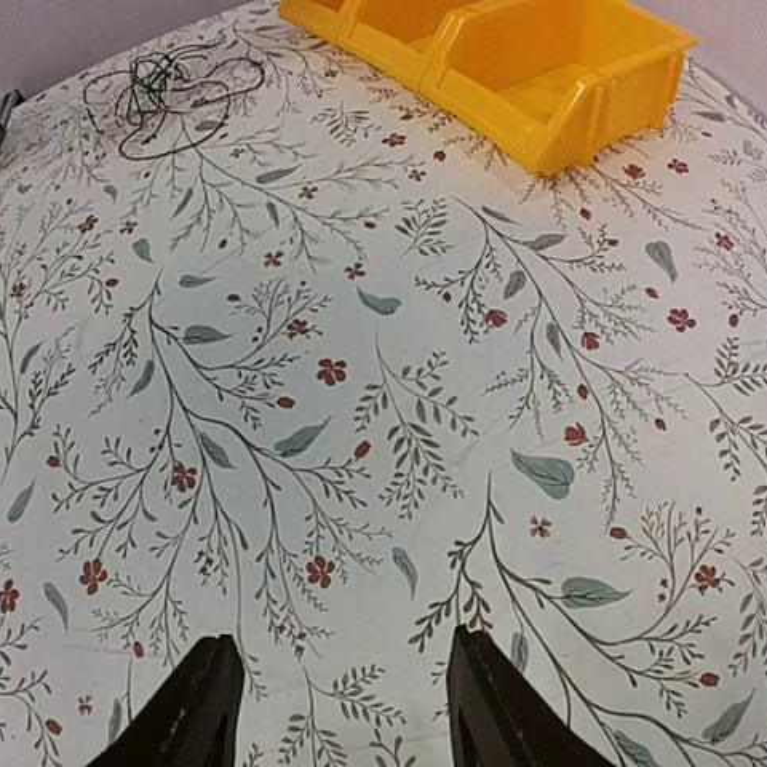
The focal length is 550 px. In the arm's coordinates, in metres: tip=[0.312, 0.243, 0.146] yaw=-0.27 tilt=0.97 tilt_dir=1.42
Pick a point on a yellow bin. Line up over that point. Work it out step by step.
Yellow bin: at (492, 48)
Spot straight below the gripper: (393, 659)
Offset right in the picture ≈ 0.108 m
Offset up in the picture ≈ 0.381 m
Picture right, in the arm's axes = (cos(yaw), sin(yaw)) = (cos(-0.27), sin(-0.27)) = (0.964, -0.267)
Picture up, in the arm's axes = (-sin(yaw), cos(yaw)) = (0.267, 0.964)
Move = offset right × picture right + offset up × picture up = 0.108 × (0.964, -0.267) + 0.381 × (0.267, 0.964) = (0.206, 0.338) m
Goal = tip + move = (0.312, 0.243) + (0.206, 0.338) = (0.518, 0.581) m
Distance to move = √(0.206² + 0.338²) = 0.396 m
Lined up to begin with (within 0.02 m)? 0.396 ≥ 0.02, so no
